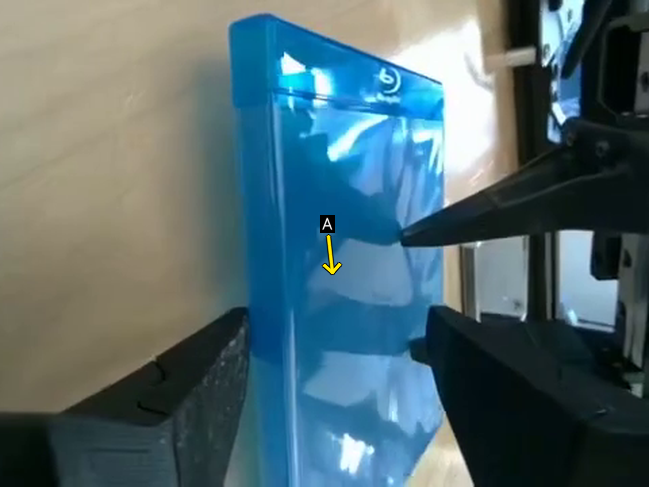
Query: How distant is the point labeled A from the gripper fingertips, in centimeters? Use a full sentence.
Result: The point labeled A lies roughly 1.8 cm from the fingertips.
